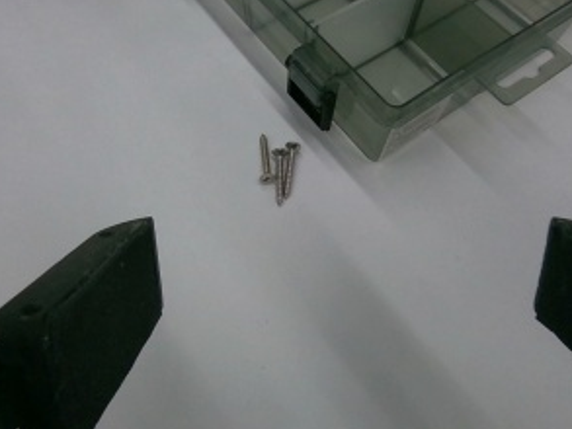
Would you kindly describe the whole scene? A few metal screws lie close together on a pale, plain surface. Beside them is a see-through plastic case with dividers and a dark latch. Two dark gripper fingers reach in from the left and right edges of the view.
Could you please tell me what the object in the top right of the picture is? A clear plastic compartment box
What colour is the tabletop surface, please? White
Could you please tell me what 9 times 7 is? 63
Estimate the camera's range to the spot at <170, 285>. I'd estimate 6 inches.
